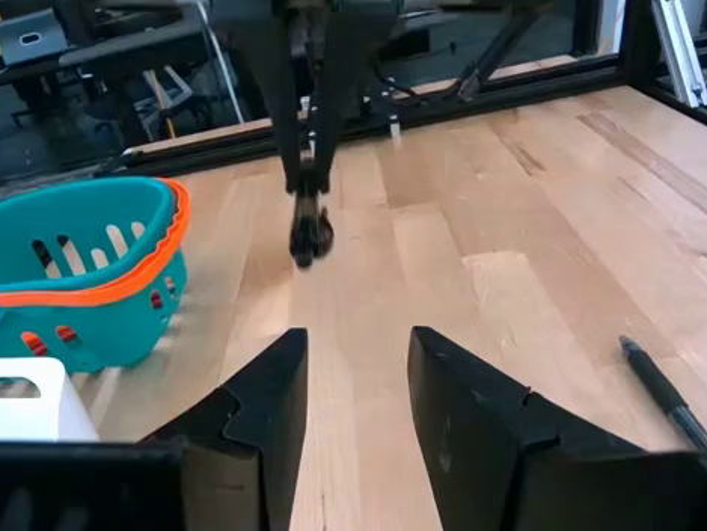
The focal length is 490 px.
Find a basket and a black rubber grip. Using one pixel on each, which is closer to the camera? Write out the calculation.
Basket: at (38, 266), depth ≈ 46.3 cm
Black rubber grip: at (668, 400), depth ≈ 25.2 cm
Compare the depths: 25.2 < 46.3
Answer: black rubber grip
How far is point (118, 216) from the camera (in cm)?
44.0
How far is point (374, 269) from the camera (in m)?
0.411
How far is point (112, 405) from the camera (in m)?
0.344
